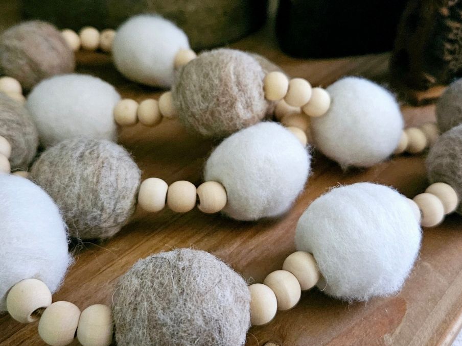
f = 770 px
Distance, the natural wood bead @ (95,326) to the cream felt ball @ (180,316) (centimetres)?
3.2 centimetres

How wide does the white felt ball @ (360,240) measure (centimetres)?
4.5 centimetres

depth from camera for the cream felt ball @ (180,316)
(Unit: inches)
9.9 inches

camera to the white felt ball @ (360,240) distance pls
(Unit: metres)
0.284 metres

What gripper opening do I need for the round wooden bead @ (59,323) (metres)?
0.016 metres

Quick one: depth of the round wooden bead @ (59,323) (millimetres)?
262 millimetres

